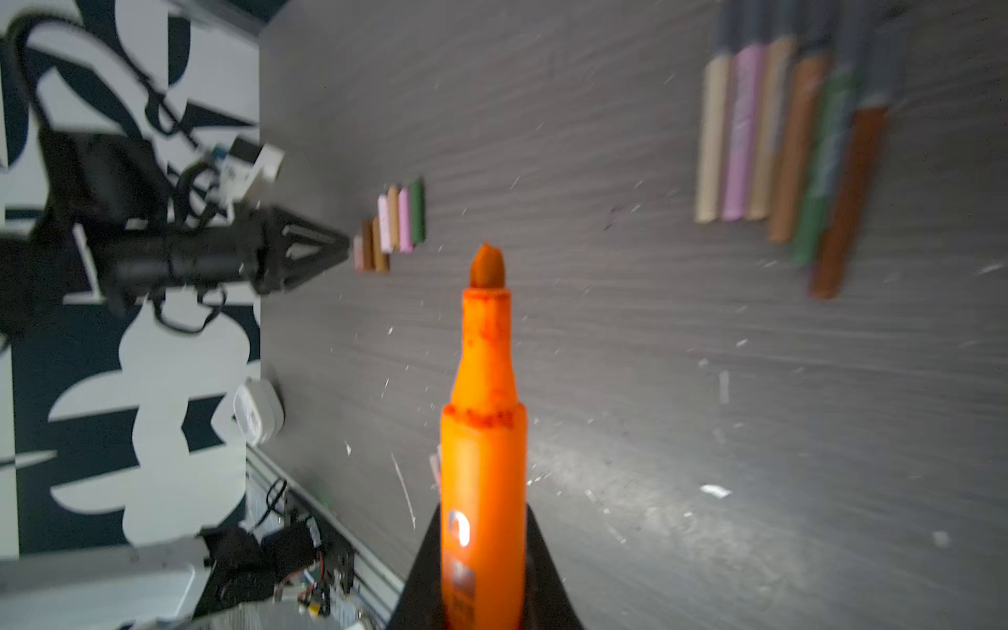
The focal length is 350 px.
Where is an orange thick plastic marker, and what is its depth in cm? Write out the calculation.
Pixel: (484, 421)
Edges: (441, 436), (526, 437)
Size in pixels = sqrt((526 - 441)**2 + (437 - 436)**2) = 85 px
True size ~ 1.4 cm
Depth = focal length * true size / size in pixels = 350 * 1.4 / 85 = 5.8 cm
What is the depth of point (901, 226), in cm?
15.5
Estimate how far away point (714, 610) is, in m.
0.205
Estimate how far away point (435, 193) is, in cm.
35.0
